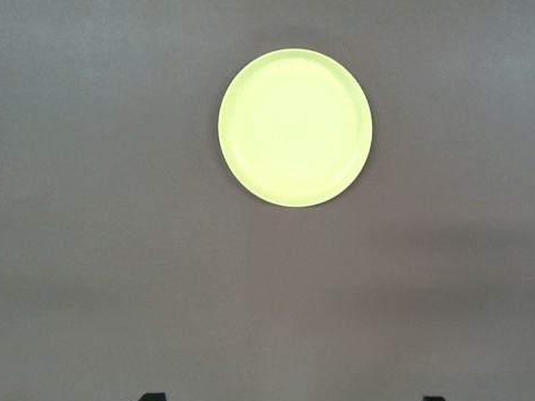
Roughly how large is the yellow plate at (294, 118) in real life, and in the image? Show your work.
Real size ~ 18.4 cm
Opposite edges: (294, 49), (294, 206)
Size in the image = 206 - 49 = 157 px
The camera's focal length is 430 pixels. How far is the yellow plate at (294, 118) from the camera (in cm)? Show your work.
Distance from the camera = focal length * real size / size in the image = 430 * 18.4 / 157 = 50.4 cm
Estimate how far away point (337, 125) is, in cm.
53.2
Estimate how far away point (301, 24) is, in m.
0.499
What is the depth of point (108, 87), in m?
0.505
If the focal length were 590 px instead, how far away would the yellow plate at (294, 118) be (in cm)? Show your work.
Distance from the camera = focal length * real size / size in the image = 590 * 18.4 / 157 = 69.1 cm
